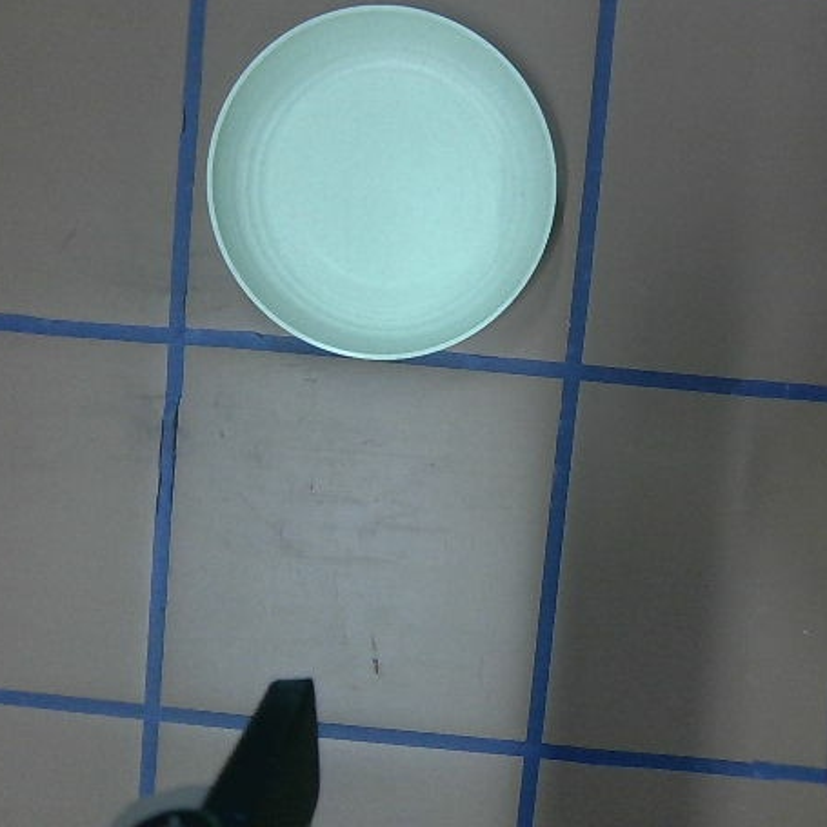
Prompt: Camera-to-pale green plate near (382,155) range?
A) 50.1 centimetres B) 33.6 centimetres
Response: A

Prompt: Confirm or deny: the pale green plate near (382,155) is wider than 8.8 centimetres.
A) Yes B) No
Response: A

